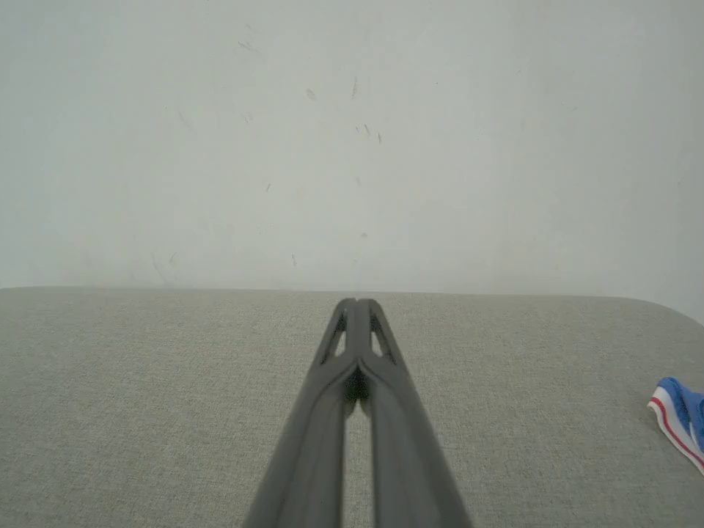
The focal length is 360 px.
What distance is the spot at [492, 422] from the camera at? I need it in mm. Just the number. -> 268
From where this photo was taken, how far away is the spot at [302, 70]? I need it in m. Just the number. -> 0.50
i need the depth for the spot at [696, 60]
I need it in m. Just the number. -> 0.43
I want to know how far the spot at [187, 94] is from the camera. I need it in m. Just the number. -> 0.53
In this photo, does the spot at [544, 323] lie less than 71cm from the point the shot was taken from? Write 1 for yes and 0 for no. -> 1
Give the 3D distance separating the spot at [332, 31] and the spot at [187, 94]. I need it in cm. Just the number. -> 23
